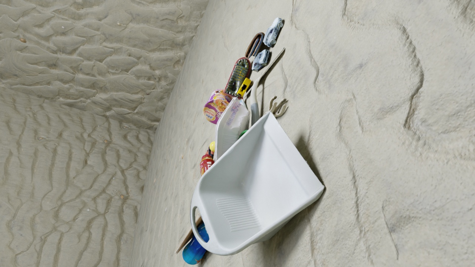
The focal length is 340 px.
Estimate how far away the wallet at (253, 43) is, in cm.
111.1
